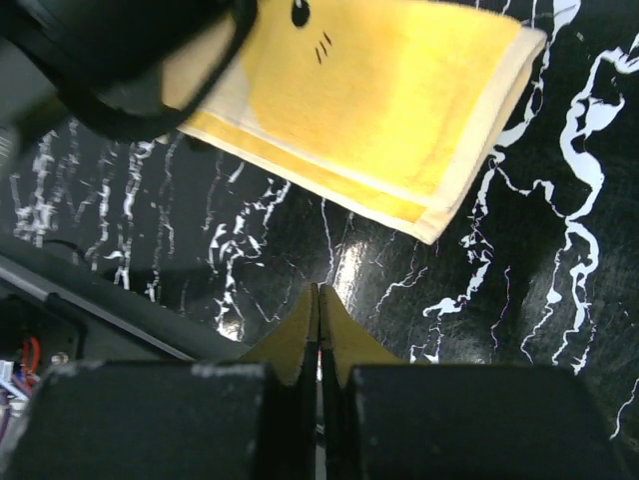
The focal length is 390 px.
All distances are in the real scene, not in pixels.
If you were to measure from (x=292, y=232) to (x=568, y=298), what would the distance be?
174 mm

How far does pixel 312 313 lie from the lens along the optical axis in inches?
4.43

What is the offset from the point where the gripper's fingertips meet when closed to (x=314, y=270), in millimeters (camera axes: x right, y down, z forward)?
(-5, -1, 124)

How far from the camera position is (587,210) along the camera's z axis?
0.671 ft

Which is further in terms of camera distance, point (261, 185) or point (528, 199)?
point (261, 185)

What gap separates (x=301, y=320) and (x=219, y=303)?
0.217 meters

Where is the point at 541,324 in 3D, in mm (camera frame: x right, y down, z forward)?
(120, 44, 214)

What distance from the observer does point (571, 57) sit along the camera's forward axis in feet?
0.679

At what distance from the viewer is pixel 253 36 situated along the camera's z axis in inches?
10.84

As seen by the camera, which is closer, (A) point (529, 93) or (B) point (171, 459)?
(B) point (171, 459)

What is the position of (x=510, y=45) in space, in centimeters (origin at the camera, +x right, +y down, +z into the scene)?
(10.0, -10.7, 20.7)

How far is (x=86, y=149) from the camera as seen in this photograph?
375 mm

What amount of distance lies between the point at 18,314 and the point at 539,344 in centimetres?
46.6

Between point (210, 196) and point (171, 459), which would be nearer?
point (171, 459)

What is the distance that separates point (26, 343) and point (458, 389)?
1.617ft

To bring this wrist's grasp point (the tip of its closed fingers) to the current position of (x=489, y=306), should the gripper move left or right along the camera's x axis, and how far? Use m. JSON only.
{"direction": "right", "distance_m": 0.098}

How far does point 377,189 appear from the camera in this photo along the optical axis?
24.4cm

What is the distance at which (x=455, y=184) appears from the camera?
22.1 cm

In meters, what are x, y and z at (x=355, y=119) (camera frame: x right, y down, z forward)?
(0.021, -0.079, 0.248)

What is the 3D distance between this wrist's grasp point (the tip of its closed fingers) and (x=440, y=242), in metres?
0.116

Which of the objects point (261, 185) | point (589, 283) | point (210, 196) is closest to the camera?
point (589, 283)

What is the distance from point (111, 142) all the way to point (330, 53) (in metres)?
0.230

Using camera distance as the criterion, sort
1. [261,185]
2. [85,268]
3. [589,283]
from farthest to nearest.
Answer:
[85,268]
[261,185]
[589,283]

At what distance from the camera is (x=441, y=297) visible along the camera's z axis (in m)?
0.237

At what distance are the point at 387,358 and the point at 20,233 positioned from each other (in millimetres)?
487

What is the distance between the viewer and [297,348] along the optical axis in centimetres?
8.7

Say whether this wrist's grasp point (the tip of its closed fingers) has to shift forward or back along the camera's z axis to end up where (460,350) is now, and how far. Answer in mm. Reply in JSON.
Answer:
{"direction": "forward", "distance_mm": 83}
